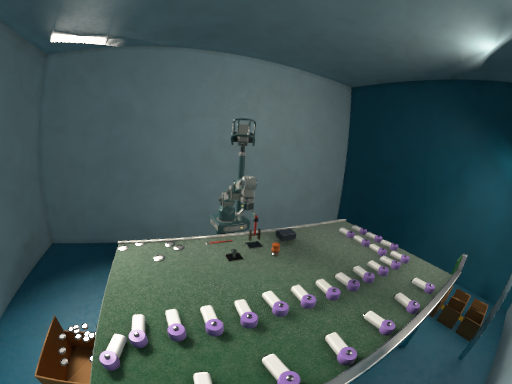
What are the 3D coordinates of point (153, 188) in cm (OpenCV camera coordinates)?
(-142.0, -4.8, 278.3)

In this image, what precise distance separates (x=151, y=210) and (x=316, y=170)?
2.842 meters

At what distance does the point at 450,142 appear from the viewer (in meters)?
2.093

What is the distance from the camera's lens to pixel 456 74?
167.3 centimetres

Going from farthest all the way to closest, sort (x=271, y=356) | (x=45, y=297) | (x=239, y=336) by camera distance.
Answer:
1. (x=45, y=297)
2. (x=239, y=336)
3. (x=271, y=356)

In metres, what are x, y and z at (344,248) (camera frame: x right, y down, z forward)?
(0.677, 0.432, 1.532)

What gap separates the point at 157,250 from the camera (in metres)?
1.309

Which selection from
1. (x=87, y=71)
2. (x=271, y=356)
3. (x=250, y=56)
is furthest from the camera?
(x=250, y=56)

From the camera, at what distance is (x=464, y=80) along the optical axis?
168.5 cm

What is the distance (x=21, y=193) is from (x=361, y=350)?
3.433 metres

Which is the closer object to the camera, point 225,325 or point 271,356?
point 271,356

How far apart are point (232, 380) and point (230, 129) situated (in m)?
2.941

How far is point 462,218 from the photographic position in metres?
1.967

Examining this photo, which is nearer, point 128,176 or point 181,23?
point 181,23

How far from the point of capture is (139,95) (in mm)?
2391

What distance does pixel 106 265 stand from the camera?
83.96 inches

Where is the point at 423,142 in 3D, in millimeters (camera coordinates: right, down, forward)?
(2497, -738, 2510)

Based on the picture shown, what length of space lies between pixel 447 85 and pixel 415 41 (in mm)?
1193

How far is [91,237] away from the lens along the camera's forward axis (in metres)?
2.525

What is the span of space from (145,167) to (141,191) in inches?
13.39

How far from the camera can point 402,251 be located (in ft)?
4.785

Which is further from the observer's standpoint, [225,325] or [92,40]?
[92,40]

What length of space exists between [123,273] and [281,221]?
3028mm
